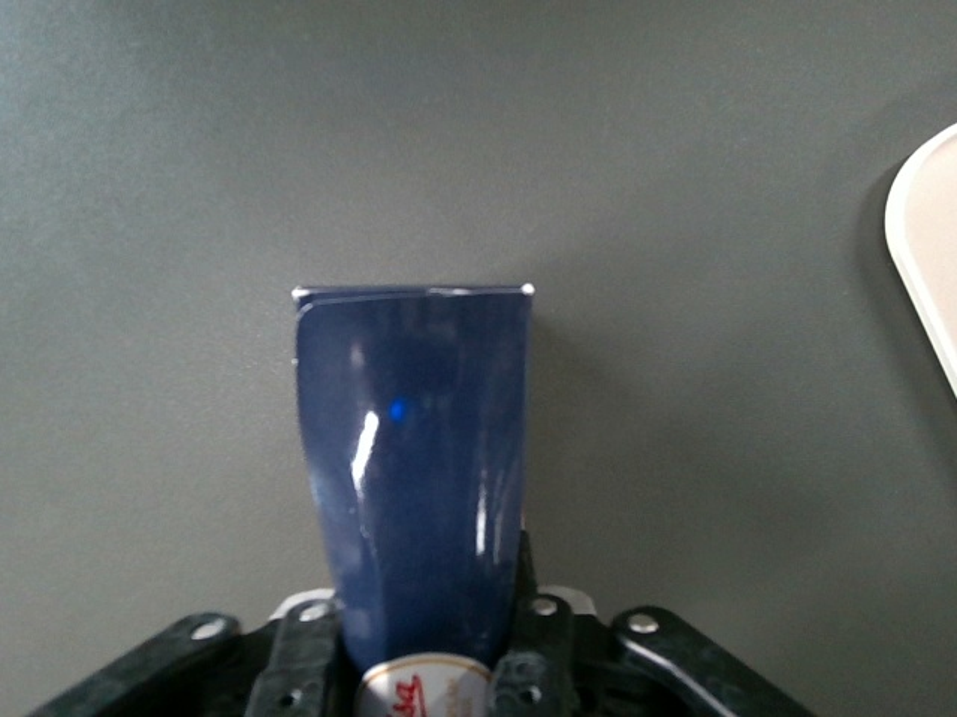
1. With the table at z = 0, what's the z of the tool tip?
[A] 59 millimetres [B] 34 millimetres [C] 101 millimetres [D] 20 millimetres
[A]
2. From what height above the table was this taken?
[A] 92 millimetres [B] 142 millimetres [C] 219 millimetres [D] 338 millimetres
[C]
